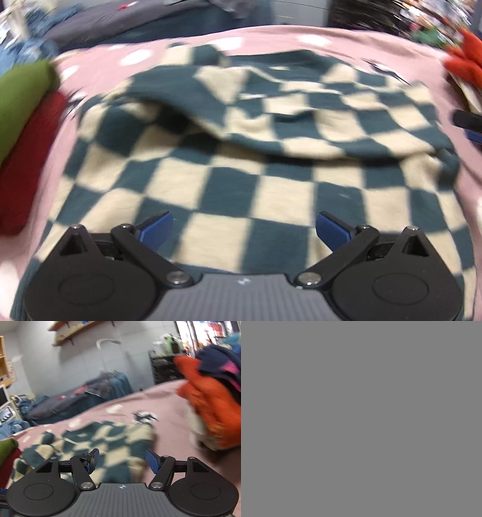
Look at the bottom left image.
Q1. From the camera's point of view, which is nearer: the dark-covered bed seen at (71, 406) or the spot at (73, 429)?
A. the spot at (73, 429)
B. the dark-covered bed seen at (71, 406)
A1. A

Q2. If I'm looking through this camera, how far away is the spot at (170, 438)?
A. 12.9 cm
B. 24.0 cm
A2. B

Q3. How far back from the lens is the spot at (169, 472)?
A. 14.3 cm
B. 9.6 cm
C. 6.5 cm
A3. C

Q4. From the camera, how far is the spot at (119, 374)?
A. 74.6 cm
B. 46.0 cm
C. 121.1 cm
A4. C

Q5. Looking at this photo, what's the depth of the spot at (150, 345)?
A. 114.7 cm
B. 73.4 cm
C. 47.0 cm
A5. A

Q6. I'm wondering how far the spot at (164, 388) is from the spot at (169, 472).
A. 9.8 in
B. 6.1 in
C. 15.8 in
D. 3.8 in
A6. C

